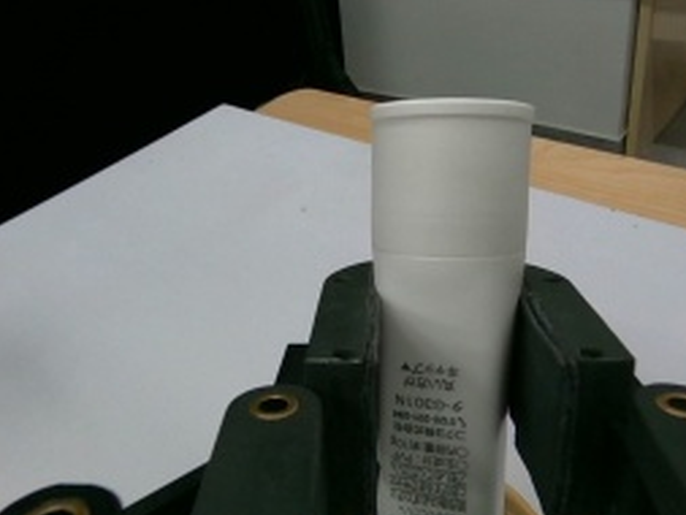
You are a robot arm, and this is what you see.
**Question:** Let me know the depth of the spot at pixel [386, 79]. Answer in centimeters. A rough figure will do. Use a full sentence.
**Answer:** Measured from the camera, the spot at pixel [386, 79] is 184 centimeters away.

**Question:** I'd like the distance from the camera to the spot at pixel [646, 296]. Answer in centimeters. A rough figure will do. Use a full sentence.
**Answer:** Seen from the camera, the spot at pixel [646, 296] lies at a depth of 29 centimeters.

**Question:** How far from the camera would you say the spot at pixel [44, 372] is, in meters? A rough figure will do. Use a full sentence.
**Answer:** The spot at pixel [44, 372] lies at roughly 0.34 meters from the camera.

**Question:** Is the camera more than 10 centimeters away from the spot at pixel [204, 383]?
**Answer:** Yep.

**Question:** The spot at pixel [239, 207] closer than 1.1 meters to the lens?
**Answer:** Yep.

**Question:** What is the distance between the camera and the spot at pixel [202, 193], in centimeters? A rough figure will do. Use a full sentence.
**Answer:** Along the camera's viewing axis, the spot at pixel [202, 193] is 48 centimeters out.

